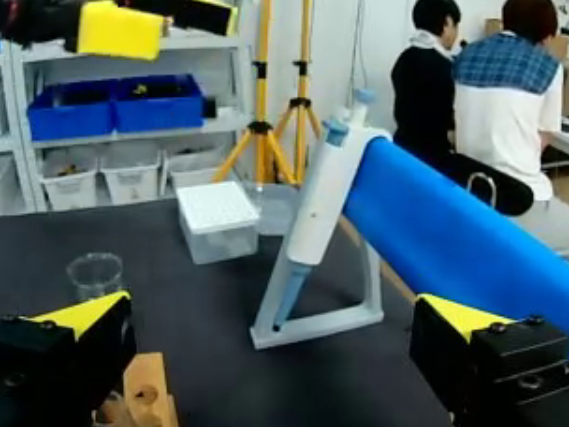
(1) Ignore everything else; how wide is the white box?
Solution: 11.0 centimeters
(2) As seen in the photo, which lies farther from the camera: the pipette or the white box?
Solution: The white box
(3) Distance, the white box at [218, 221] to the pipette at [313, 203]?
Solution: 28.4 centimeters
